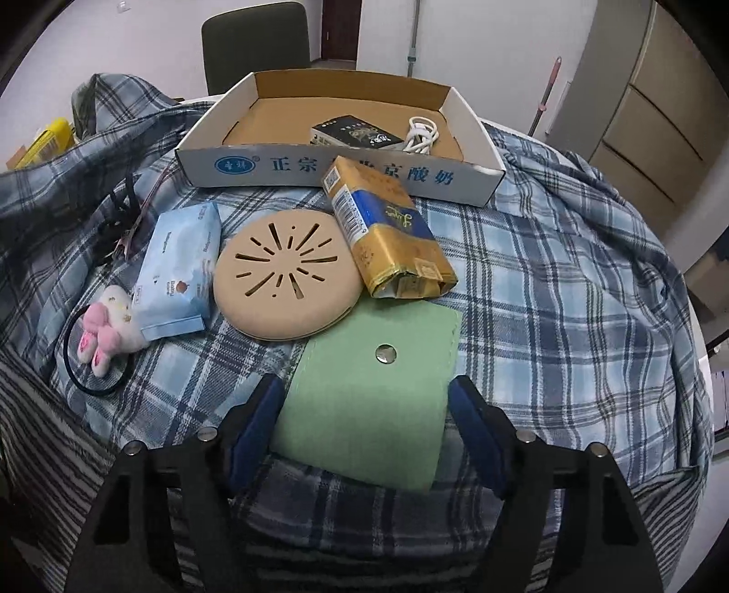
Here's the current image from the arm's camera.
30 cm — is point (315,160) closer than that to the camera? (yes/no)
Yes.

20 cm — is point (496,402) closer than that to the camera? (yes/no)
Yes.

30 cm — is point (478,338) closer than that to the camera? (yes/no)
Yes.

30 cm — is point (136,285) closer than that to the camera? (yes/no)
Yes.

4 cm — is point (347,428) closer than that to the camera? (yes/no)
No.

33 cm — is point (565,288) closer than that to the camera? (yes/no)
Yes.

